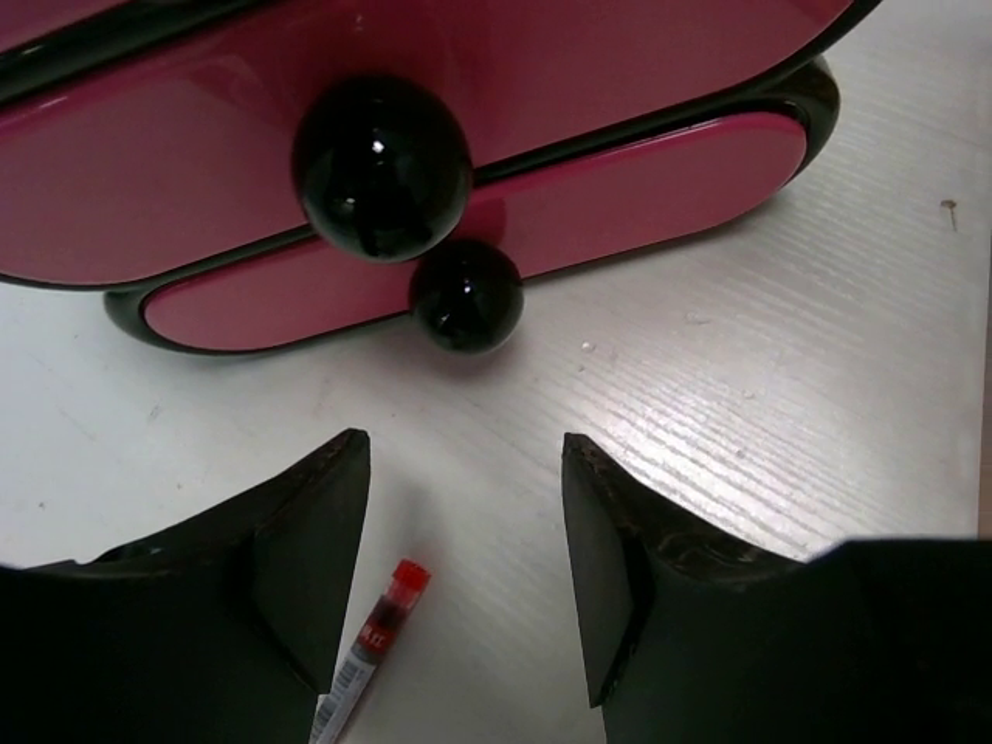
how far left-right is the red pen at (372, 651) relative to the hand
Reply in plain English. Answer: Measured left/right from the fingertips, the red pen at (372, 651) sits 26 mm left.
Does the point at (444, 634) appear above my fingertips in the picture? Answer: No.
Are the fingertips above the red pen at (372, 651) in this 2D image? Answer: Yes.
